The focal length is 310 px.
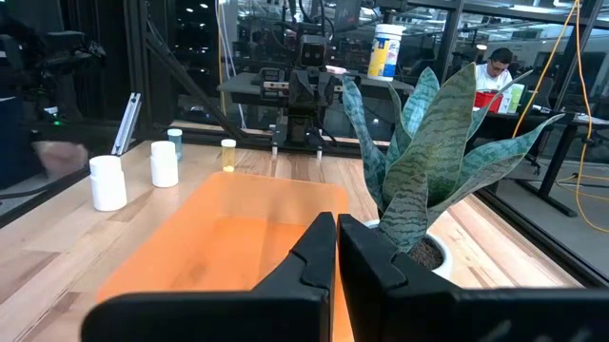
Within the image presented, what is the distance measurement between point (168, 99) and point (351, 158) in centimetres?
48.2

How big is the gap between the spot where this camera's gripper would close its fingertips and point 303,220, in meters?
0.35

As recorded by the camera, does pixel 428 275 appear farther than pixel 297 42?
No

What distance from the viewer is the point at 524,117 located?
6.988 ft

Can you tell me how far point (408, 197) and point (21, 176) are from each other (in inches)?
23.14

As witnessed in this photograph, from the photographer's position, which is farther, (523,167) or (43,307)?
(523,167)

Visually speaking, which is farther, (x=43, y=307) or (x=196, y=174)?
(x=196, y=174)

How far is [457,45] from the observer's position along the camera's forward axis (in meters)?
3.19

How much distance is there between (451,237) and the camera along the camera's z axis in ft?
1.54

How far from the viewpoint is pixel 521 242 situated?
18.68 inches

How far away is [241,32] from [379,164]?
9.486 ft

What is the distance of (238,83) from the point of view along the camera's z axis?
131.4cm

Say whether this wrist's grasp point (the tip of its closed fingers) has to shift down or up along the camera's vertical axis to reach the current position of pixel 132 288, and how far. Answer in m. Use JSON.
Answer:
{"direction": "down", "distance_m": 0.079}

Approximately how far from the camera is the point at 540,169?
2.94m

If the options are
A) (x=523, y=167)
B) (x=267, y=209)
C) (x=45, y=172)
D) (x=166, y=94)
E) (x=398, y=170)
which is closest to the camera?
(x=398, y=170)

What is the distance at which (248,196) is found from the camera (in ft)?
1.45

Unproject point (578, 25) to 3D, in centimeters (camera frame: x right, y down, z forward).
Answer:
(204.5, -111.8, 232.7)

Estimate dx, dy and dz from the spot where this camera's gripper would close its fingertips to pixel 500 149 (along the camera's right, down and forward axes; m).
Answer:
(0.160, -0.038, 0.164)

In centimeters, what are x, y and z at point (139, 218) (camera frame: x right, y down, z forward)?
(-23.7, 6.5, 42.7)

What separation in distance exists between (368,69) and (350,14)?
251mm

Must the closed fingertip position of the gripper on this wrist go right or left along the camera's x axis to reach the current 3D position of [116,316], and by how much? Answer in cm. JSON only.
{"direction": "left", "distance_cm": 3.2}

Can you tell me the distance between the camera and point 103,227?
39.7 cm

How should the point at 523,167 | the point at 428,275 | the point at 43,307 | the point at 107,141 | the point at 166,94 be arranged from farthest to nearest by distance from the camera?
the point at 523,167
the point at 166,94
the point at 107,141
the point at 43,307
the point at 428,275

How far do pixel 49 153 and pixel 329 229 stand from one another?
0.70 metres

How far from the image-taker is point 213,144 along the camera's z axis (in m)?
0.75

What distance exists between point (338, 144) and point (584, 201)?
9.473ft

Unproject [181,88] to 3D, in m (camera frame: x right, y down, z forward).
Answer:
(-0.333, -0.216, 0.798)
